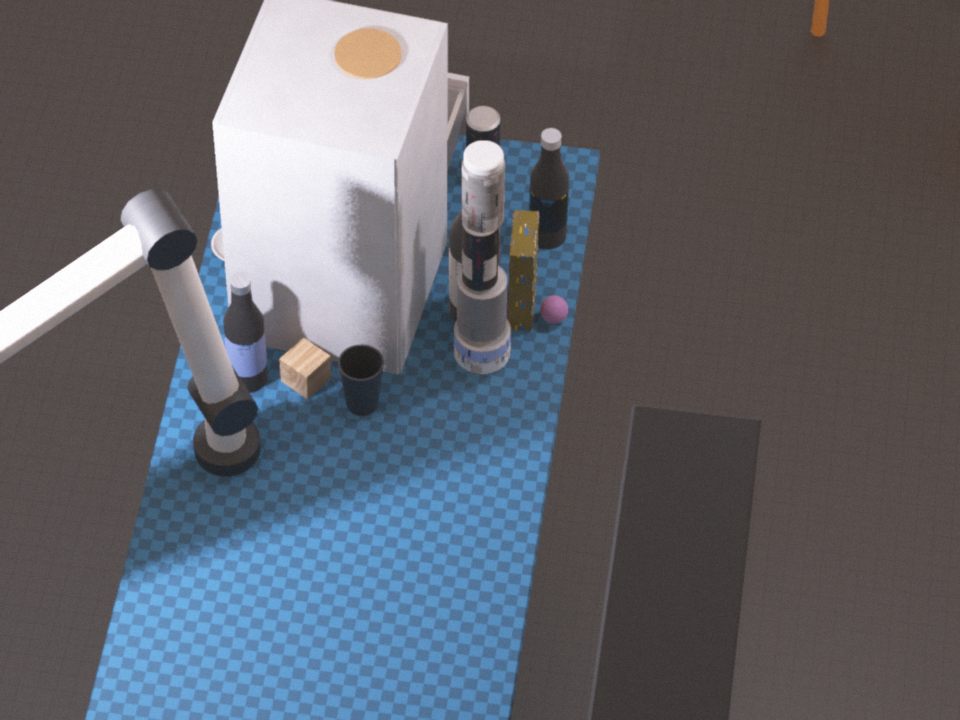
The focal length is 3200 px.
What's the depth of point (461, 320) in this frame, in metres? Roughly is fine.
4.8 m.
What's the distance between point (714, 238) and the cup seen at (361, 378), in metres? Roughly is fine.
1.4 m.
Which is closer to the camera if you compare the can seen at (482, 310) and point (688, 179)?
The can seen at (482, 310).
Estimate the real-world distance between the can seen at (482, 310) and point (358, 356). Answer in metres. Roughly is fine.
0.2 m.
